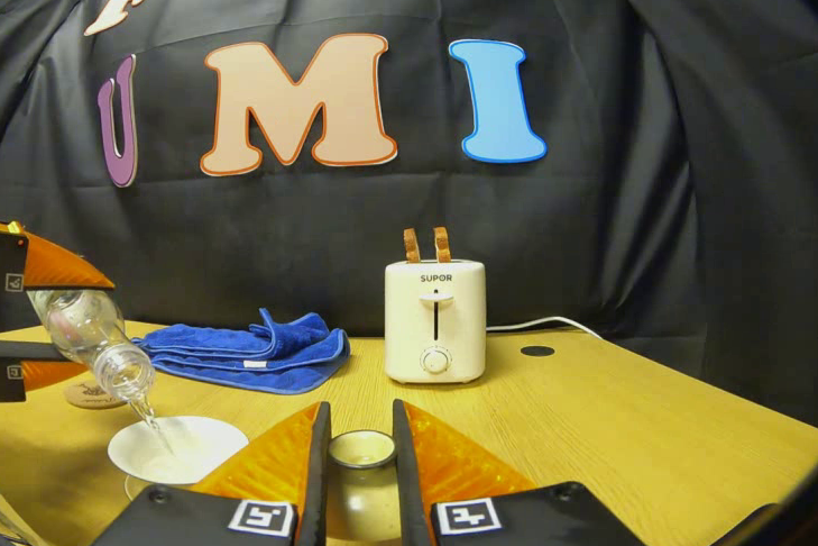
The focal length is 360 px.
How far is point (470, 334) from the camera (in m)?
0.408
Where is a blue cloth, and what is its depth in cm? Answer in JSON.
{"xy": [277, 357], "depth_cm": 50.1}
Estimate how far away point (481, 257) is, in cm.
64.5
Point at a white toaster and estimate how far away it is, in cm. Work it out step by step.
Pixel: (432, 290)
Endpoints: (385, 320), (485, 320)
Span in the image = 485 - 385 = 100 px
True span ~ 12.3 cm
Depth = focal length * true span / span in the image = 360 * 12.3 / 100 = 44.3 cm
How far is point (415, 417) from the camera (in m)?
0.127
